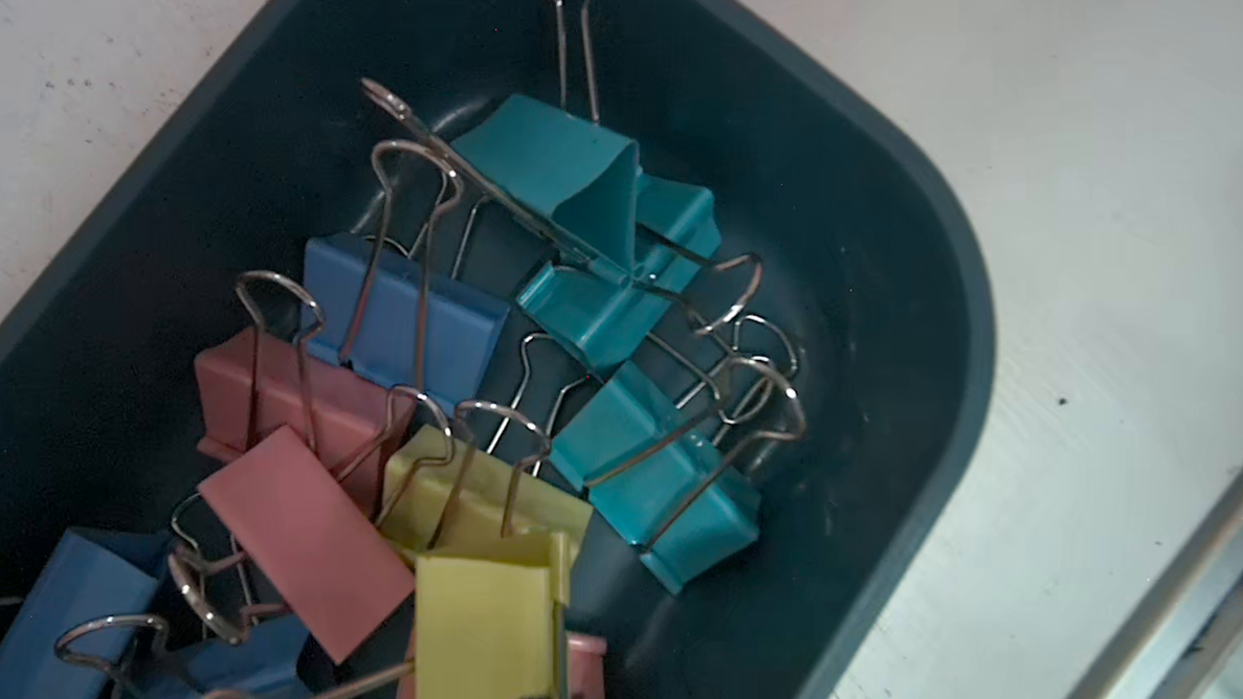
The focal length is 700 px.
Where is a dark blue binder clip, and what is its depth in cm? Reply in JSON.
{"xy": [420, 325], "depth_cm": 18.1}
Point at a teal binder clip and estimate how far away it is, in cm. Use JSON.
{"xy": [657, 478], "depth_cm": 17.9}
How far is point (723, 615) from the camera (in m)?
0.169
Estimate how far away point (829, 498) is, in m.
0.159
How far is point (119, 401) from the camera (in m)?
0.167
